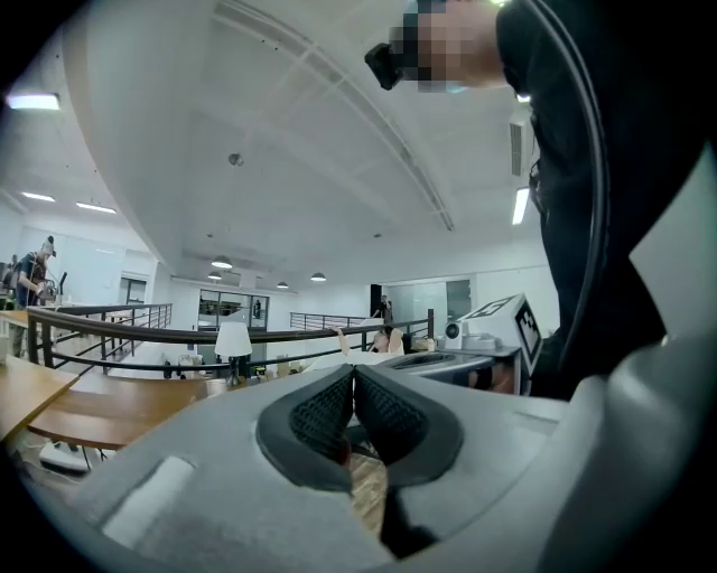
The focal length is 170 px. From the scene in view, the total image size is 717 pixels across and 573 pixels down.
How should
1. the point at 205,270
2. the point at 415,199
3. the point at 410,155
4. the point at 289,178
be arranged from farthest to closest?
the point at 205,270 > the point at 415,199 > the point at 289,178 > the point at 410,155

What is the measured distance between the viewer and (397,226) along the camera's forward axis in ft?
15.123

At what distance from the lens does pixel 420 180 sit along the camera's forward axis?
2.641m

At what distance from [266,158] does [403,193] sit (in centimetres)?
270.4

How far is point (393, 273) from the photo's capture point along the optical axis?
5396 millimetres

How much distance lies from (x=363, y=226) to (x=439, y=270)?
2560 mm

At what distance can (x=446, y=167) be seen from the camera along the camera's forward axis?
2.322 metres

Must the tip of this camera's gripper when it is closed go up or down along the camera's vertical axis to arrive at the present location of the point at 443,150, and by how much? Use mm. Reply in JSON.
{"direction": "up", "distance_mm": 2119}

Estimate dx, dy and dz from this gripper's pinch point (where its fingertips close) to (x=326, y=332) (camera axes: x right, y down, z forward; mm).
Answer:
(-315, 436, 1563)

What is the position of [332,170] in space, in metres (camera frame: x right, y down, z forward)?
(-0.441, -2.072, 2.697)

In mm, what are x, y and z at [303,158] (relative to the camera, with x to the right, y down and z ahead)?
(-900, -2136, 2382)

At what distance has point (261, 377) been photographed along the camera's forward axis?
768.9 centimetres

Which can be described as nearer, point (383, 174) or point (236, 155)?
point (236, 155)

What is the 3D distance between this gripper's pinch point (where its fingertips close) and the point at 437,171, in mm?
3319

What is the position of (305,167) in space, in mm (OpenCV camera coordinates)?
(-908, -2091, 2572)

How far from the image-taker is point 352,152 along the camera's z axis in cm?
231.6

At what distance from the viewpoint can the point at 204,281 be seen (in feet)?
18.715

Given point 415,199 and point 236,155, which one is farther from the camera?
point 415,199

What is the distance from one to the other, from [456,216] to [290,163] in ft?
12.635

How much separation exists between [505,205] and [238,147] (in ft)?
17.539

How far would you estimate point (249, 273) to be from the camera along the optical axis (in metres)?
6.376

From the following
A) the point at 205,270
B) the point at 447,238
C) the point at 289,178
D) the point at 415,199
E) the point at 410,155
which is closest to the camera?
the point at 410,155

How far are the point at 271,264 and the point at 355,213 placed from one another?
16.194 ft

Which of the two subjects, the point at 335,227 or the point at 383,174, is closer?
the point at 383,174

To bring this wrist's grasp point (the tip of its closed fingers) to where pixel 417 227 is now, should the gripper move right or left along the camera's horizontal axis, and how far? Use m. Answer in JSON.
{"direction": "right", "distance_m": 1.744}

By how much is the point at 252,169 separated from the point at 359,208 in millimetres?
2414

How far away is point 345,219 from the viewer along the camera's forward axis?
433.6 centimetres
